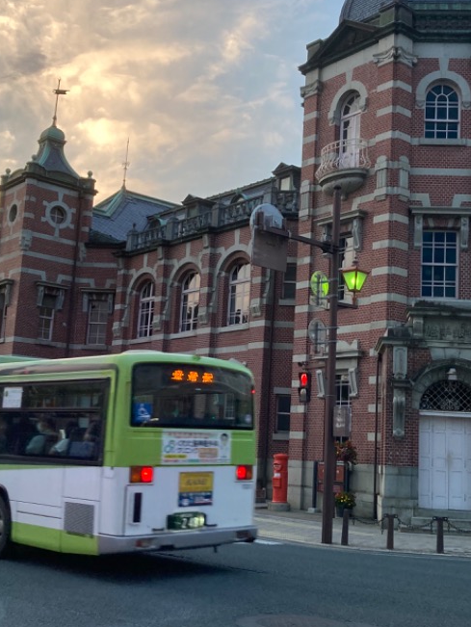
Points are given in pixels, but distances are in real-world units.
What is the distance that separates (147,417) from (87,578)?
7.49 ft

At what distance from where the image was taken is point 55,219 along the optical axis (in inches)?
1547

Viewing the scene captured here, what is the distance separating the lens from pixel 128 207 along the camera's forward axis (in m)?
44.0

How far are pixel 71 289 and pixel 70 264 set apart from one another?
119 cm

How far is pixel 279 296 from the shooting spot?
1165 inches

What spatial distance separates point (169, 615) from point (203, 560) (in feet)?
15.0

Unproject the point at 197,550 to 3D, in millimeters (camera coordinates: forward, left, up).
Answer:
(14553, 646, -4103)

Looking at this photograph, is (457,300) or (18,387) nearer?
(18,387)

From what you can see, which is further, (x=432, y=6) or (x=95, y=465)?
(x=432, y=6)

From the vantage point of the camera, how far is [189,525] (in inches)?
453

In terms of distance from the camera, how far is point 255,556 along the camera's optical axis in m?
14.2

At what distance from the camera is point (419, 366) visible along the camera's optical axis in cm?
2279

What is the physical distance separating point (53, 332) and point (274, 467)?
51.5 ft

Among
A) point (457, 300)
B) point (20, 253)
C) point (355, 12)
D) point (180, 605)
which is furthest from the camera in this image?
point (20, 253)

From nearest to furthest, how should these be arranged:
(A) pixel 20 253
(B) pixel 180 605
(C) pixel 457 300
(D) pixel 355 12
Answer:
(B) pixel 180 605 → (C) pixel 457 300 → (D) pixel 355 12 → (A) pixel 20 253

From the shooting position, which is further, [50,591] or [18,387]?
[18,387]

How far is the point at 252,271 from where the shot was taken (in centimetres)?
3021

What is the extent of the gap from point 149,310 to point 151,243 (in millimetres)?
2910

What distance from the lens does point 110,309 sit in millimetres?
38652

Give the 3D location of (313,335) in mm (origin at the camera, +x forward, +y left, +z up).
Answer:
(25631, -2405, -679)

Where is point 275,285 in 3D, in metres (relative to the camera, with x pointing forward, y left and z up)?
(29.63, -1.44, 1.00)

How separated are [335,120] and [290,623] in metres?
20.6

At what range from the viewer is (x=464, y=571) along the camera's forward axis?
13.5 m
